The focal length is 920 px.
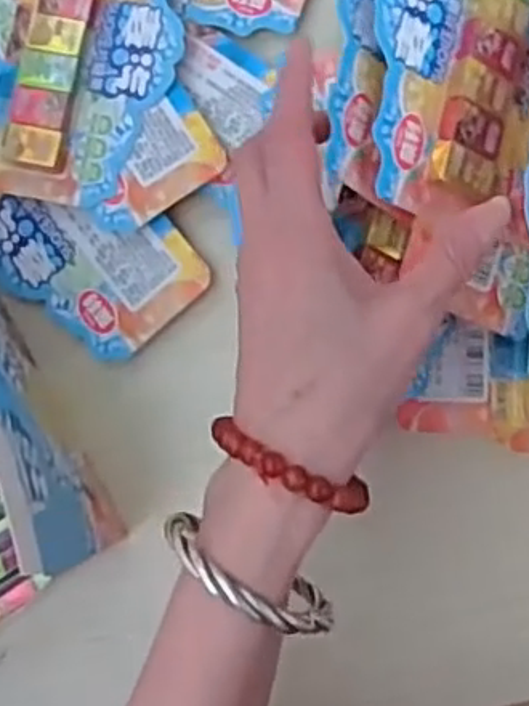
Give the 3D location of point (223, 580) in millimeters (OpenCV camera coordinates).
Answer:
(-12, 68, 294)

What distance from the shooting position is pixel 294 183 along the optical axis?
0.31 metres

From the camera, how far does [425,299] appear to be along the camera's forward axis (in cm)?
30.4

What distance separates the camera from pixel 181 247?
0.41m

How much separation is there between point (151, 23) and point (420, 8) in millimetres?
131

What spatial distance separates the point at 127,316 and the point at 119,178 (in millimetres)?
62

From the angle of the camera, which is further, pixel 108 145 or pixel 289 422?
pixel 108 145

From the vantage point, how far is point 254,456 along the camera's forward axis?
0.961ft

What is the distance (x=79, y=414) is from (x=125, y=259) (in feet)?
0.24

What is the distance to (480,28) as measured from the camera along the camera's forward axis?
341mm

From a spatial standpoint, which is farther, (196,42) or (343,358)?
(196,42)

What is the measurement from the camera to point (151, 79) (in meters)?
0.40

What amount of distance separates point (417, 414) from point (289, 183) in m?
0.13

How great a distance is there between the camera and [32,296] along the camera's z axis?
42.5 centimetres

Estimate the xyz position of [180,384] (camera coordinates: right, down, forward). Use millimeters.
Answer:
(-37, 13, 417)

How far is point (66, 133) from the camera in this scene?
15.80 inches

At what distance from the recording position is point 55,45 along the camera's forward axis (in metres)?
0.40

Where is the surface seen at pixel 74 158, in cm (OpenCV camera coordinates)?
(-8.5, -8.7, 40.3)

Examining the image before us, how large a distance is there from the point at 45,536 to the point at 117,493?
77mm

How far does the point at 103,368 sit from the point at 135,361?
15 mm

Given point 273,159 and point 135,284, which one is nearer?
point 273,159
